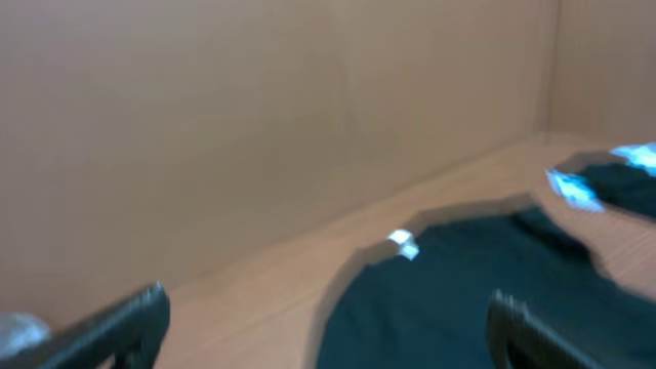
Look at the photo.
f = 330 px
Q: How far forward of the tool tip is the dark cloth at pixel <406, 323>, along the tool axis? Give it in millimeters. Roughly is fine. Don't use digits.
A: Two hundred seventy millimetres.
Q: Left of the end effector or right of it, where's the dark cloth at pixel <406, 323>?
A: Right.
Q: How far should the fingers shift up or down, in the wrist frame, to be in line with the dark cloth at pixel <406, 323>? Give it in millimeters. Roughly is fine. Don't use digits.
A: Three hundred fifteen millimetres down.
